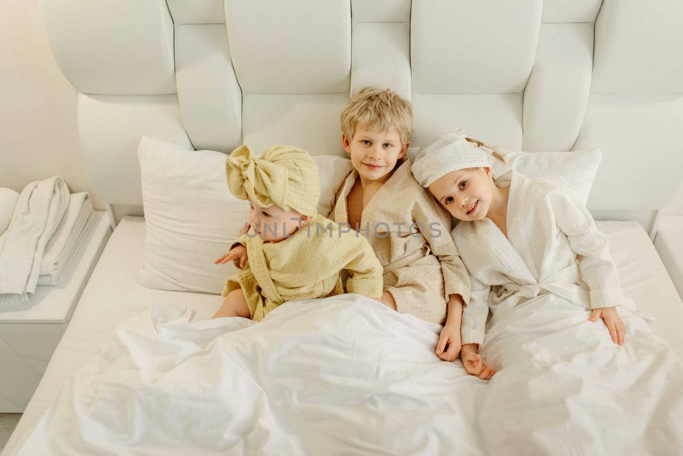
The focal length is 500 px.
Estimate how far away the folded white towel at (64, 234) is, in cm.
164.9
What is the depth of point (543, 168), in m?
1.40
